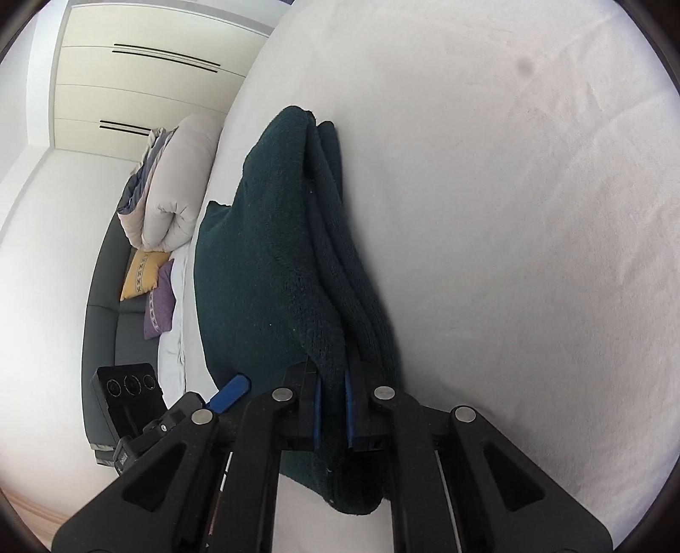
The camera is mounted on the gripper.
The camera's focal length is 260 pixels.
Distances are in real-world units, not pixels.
### Estimate the distance that separates the spot at (504, 298) and the spot at (522, 440). Answer in a sentence.
The distance is about 64 mm.

### Is the spot at (160, 315) farther from the camera than the spot at (148, 100)?
no

### camera to the spot at (522, 440) distance pls
Tell me briefly.
Around 74 mm.

### camera to the spot at (271, 92) distance pls
Tell me briefly.
Roughly 473 mm from the viewpoint.

### Roughly how far is the spot at (160, 315) from the spot at (511, 334) in the actual scene? Answer in a sentence.
The distance is about 1472 mm.

